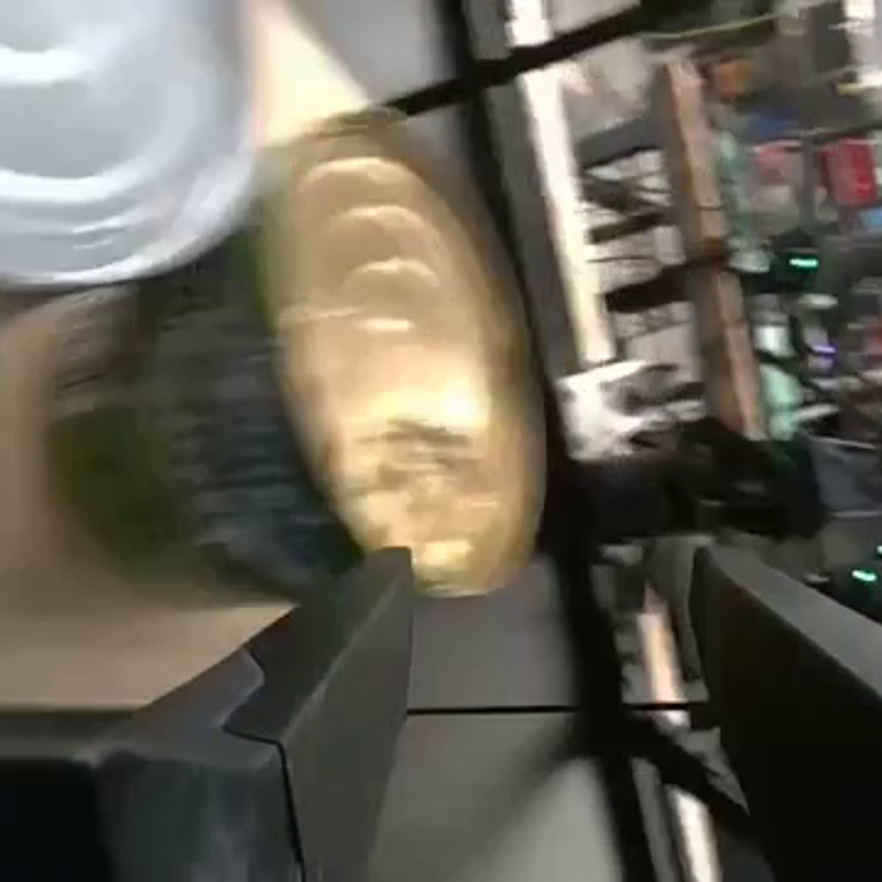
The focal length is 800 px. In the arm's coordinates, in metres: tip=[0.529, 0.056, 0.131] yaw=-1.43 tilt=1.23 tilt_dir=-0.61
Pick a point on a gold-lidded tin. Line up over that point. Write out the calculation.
Gold-lidded tin: at (400, 368)
Where the gripper would land: (118, 640)
Gap right in the image ~ -0.007 m, after correcting for the viewing angle (in raw pixels, the point is right of the landing spot)
Gap up in the image ~ 0.036 m
Image right, in the arm's axes = (cos(yaw), sin(yaw)) = (cos(-1.43), sin(-1.43)) = (0.140, -0.990)
Image up, in the arm's axes = (-sin(yaw), cos(yaw)) = (0.990, 0.140)
Move = gap right * image right + gap up * image up = -0.007 * (0.140, -0.990) + 0.036 * (0.990, 0.140) = (0.035, 0.012) m
New position = tip + move = (0.529, 0.056) + (0.035, 0.012) = (0.564, 0.068) m
Length of the move = sqrt(0.035**2 + 0.012**2) = 0.037 m
Lined up before moving (within 0.02 m)? 0.037 >= 0.02, so no
